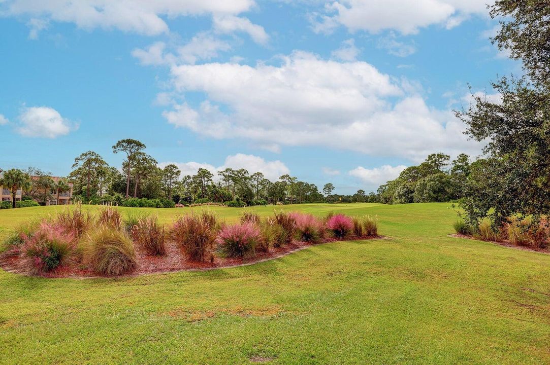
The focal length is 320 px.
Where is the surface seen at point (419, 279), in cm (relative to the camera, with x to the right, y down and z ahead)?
(353, 237, 788)

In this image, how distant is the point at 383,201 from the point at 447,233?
59227mm

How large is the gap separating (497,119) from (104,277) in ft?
30.6

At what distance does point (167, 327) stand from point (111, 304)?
147 cm

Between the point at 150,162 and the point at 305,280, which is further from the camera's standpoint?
the point at 150,162

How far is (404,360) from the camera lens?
4.18 m

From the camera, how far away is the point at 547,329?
5.51 meters

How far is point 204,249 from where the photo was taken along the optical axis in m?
9.05

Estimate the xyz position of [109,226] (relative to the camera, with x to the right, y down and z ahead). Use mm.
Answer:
(-4768, 1284, 9328)

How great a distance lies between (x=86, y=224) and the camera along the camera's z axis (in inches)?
406

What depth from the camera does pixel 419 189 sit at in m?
48.0

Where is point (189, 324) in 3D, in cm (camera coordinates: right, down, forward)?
(-127, 210, 479)

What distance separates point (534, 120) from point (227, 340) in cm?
683

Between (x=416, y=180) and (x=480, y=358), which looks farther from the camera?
(x=416, y=180)

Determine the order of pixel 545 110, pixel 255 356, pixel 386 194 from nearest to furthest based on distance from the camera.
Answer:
pixel 255 356 < pixel 545 110 < pixel 386 194

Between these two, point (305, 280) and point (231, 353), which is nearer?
point (231, 353)

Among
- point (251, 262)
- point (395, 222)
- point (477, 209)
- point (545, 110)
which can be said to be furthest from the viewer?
point (395, 222)

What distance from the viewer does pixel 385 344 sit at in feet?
14.8

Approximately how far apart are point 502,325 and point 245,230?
6463 millimetres

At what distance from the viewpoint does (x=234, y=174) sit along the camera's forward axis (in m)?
67.9

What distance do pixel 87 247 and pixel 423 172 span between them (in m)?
58.2

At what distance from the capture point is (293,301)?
5984 millimetres

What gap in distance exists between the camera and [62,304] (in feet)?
18.0
